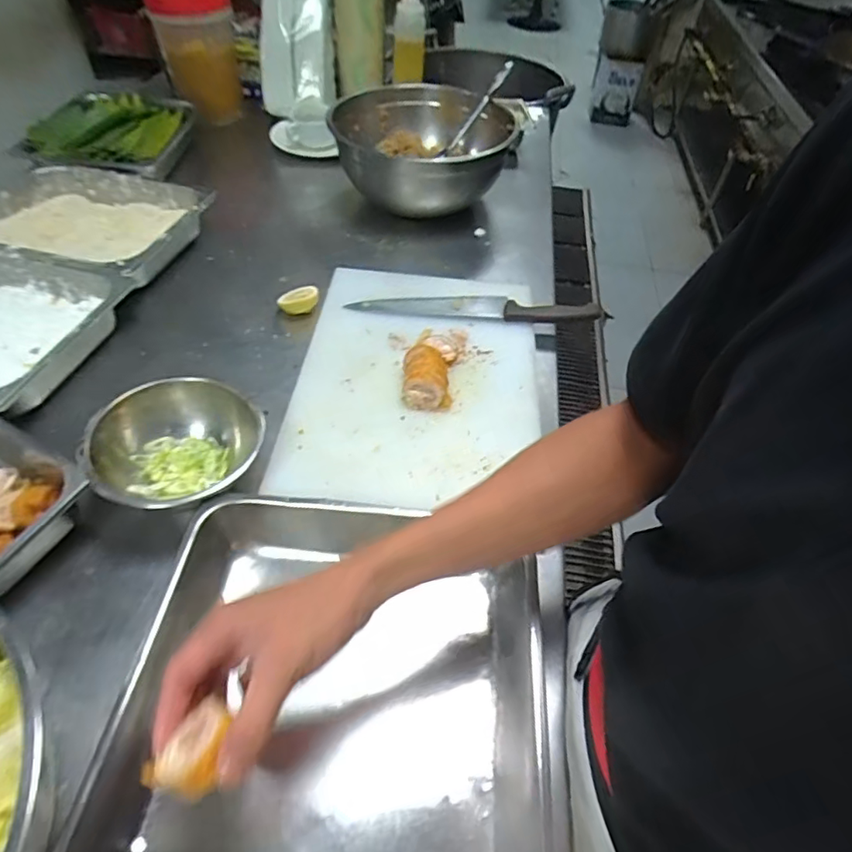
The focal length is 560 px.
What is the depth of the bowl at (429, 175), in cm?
100.6
